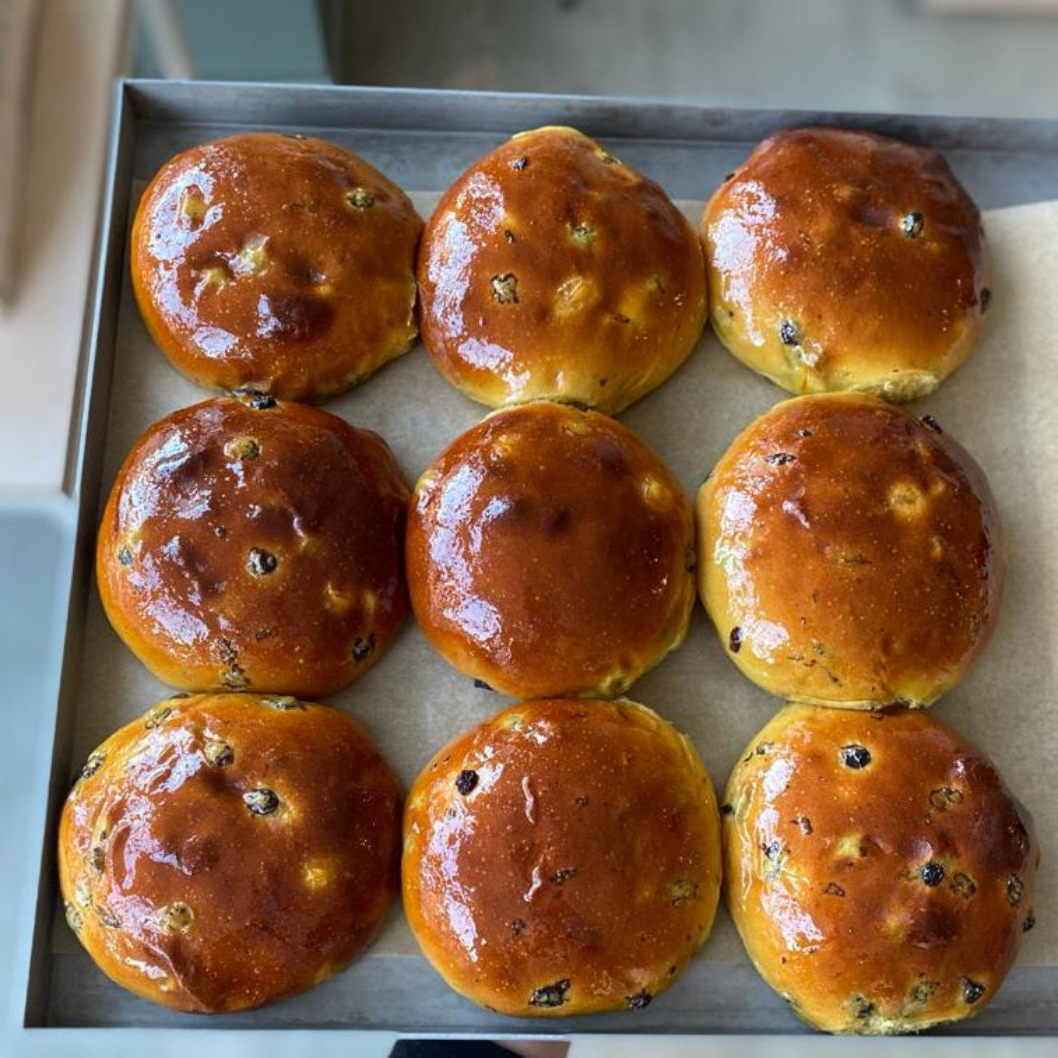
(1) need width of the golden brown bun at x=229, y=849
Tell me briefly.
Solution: Somewhere near 11.3 cm.
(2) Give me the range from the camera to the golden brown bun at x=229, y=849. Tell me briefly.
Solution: Roughly 53.7 cm from the viewpoint.
